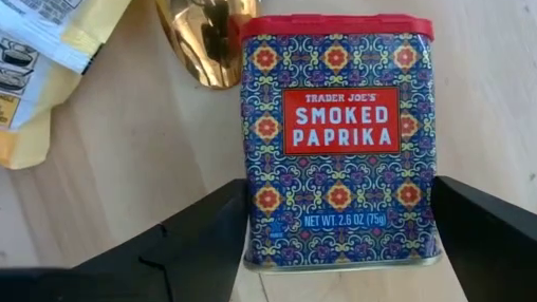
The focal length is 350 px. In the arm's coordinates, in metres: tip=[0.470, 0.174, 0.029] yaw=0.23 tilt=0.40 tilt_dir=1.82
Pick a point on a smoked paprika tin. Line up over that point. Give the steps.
Smoked paprika tin: at (338, 151)
Where the gripper would land: (349, 196)
Error right in the picture ≈ -0.005 m
Error up in the picture ≈ 0.014 m
Picture right, in the arm's axes = (cos(yaw), sin(yaw)) = (cos(0.23), sin(0.23)) = (0.974, 0.228)
Picture up, in the arm's axes = (-sin(yaw), cos(yaw)) = (-0.228, 0.974)
Move = error right × picture right + error up × picture up = -0.005 × (0.974, 0.228) + 0.014 × (-0.228, 0.974) = (-0.008, 0.012) m
Goal = tip + move = (0.470, 0.174) + (-0.008, 0.012) = (0.462, 0.186) m
Length of the move = √((-0.008)² + 0.012²) = 0.014 m
Already lined up (within 0.02 m)? 0.014 < 0.02, so yes
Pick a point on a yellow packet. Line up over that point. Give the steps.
Yellow packet: at (21, 45)
Where the gripper would land: (349, 196)
Error right in the picture ≈ -0.107 m
Error up in the picture ≈ 0.048 m
Picture right, in the arm's axes = (cos(yaw), sin(yaw)) = (cos(0.23), sin(0.23)) = (0.974, 0.228)
Picture up, in the arm's axes = (-sin(yaw), cos(yaw)) = (-0.228, 0.974)
Move = error right × picture right + error up × picture up = -0.107 × (0.974, 0.228) + 0.048 × (-0.228, 0.974) = (-0.115, 0.022) m
Goal = tip + move = (0.470, 0.174) + (-0.115, 0.022) = (0.355, 0.196) m
Length of the move = √((-0.115)² + 0.022²) = 0.117 m
Already lined up (within 0.02 m)? 0.117 ≥ 0.02, so no
